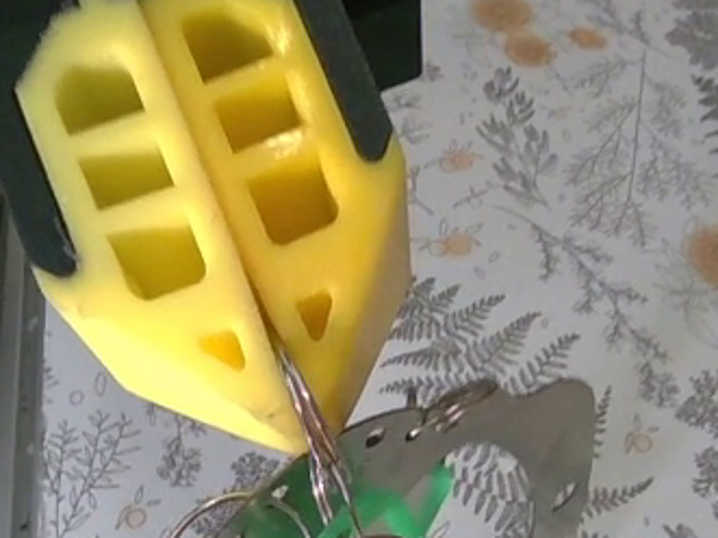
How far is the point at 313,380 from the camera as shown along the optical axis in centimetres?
10.8

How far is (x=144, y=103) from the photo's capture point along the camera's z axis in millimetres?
110

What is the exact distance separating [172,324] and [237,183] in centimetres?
2.0

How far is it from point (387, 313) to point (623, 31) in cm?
45.5

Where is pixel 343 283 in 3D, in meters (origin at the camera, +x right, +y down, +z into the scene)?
(-0.002, 0.002, 0.110)

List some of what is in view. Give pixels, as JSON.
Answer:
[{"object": "keyring", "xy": [324, 474]}]

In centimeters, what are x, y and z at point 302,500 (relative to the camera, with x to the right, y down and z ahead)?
(-0.8, 3.3, 11.9)

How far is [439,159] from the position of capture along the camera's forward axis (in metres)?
0.447

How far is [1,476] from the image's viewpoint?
1.092 feet

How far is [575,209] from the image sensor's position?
426 mm

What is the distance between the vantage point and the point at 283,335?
0.108 metres

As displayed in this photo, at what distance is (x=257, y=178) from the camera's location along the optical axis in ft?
0.364

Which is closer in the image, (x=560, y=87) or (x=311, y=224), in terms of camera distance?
(x=311, y=224)

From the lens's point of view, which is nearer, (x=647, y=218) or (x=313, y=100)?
(x=313, y=100)

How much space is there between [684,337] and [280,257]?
311mm

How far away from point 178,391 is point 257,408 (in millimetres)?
12

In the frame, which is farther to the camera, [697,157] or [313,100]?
[697,157]

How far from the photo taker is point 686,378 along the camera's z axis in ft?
1.193
